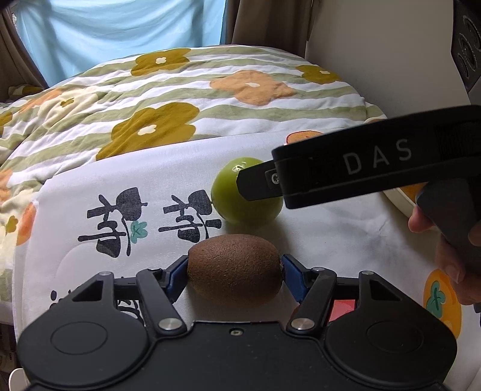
Judging from the image, how far is the kiwi at (235, 271) from the white printed cloth at (168, 168) in inches?
Answer:
Roughly 5.6 inches.
Which of the white printed cloth at (168, 168) and the kiwi at (235, 271) is at the front, depth-wise?
Answer:
The kiwi.
Looking at the kiwi at (235, 271), how wide is it in inches?
Answer:
Roughly 2.2 inches.
